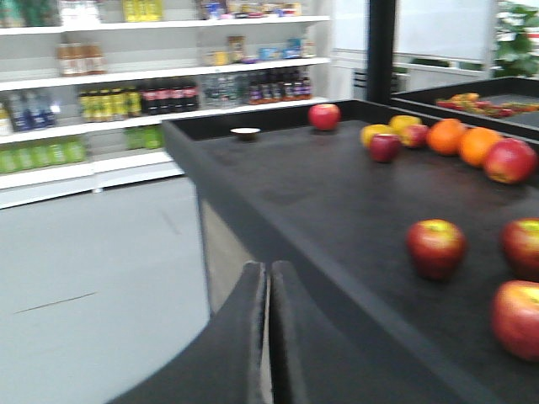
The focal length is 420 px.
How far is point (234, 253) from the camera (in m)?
1.10
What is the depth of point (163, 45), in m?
3.04
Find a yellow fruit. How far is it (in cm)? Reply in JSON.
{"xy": [369, 130], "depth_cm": 115.5}
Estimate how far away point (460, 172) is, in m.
1.01
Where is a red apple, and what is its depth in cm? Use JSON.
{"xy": [509, 163], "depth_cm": 89.3}
